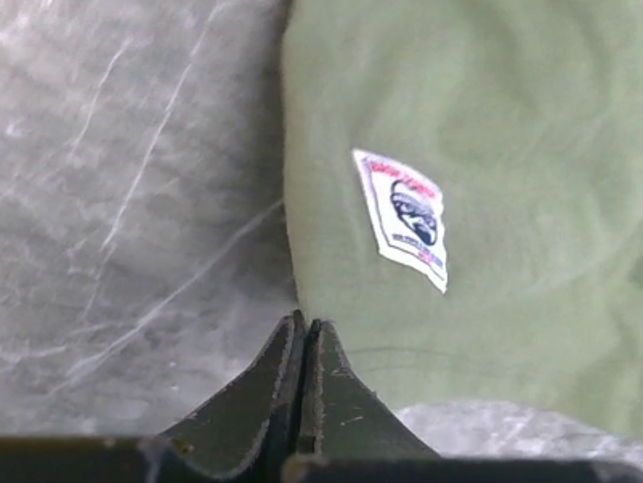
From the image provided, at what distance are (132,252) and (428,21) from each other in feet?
0.468

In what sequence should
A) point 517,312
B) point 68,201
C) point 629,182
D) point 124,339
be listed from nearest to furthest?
point 68,201 < point 124,339 < point 629,182 < point 517,312

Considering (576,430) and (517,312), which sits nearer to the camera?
(517,312)

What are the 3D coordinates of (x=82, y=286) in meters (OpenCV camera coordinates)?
(-0.084, 0.016, 0.222)

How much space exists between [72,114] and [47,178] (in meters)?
0.023

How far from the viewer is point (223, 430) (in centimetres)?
8.1

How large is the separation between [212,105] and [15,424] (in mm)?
134

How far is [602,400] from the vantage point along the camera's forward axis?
38.4 cm

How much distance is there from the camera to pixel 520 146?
27.2 centimetres

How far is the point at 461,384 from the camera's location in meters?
0.318

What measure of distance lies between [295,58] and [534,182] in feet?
0.403

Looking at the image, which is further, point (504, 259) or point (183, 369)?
point (504, 259)

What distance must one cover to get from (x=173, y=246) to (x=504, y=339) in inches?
7.08

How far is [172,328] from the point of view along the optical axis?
24.2 centimetres

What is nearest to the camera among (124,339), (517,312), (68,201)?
(68,201)

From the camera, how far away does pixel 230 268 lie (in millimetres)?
247

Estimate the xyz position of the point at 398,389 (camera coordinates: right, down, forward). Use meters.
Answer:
(0.036, 0.070, 0.294)

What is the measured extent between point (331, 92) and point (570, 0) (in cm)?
10.9

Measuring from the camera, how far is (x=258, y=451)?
7.2 cm

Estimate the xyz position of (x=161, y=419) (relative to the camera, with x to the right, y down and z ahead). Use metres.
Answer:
(-0.064, 0.071, 0.250)

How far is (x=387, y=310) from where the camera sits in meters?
0.263

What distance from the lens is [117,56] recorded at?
20.8 cm

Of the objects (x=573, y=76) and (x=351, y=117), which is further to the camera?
(x=573, y=76)
